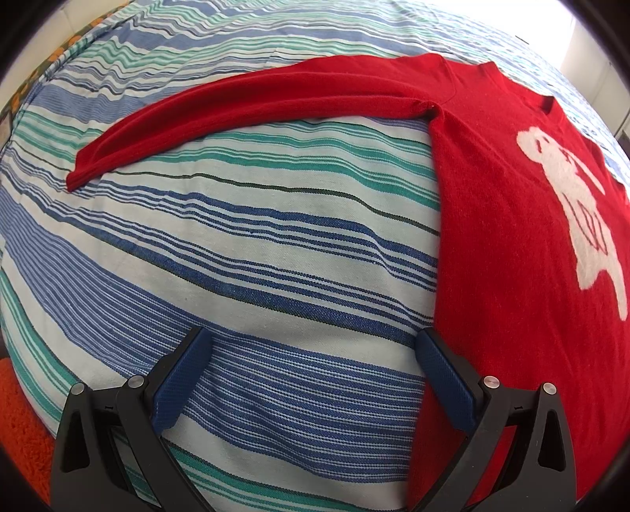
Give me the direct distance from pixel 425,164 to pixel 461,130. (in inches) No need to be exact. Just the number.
2

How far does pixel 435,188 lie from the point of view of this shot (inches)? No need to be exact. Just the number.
4

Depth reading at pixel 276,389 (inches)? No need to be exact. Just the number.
3

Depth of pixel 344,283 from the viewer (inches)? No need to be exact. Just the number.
4

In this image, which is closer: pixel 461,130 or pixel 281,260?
pixel 281,260

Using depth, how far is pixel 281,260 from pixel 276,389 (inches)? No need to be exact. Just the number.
2

